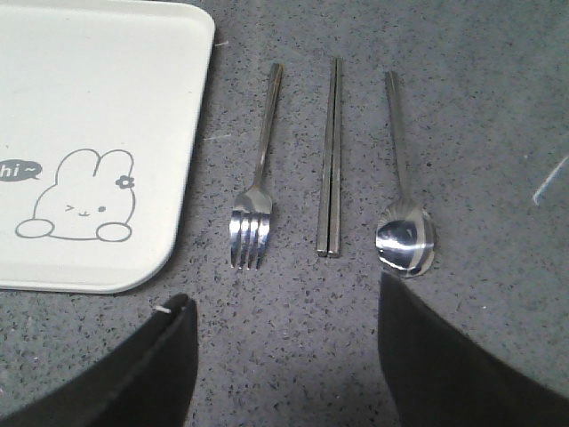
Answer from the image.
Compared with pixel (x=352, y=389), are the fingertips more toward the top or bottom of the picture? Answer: The fingertips are nearer the top of the picture than pixel (x=352, y=389).
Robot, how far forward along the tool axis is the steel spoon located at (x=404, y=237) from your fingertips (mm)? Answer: For the fingertips to be even with the steel spoon located at (x=404, y=237), the arm must advance 147 mm.
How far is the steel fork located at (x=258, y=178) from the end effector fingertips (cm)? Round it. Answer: The Euclidean distance from the gripper fingertips to the steel fork located at (x=258, y=178) is 18 cm.
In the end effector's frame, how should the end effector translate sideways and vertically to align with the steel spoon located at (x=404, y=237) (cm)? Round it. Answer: The alignment correction needed for the steel spoon located at (x=404, y=237) in gripper coordinates is 7 cm to the right and 4 cm down.
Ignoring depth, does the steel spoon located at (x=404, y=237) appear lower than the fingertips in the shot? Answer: No.
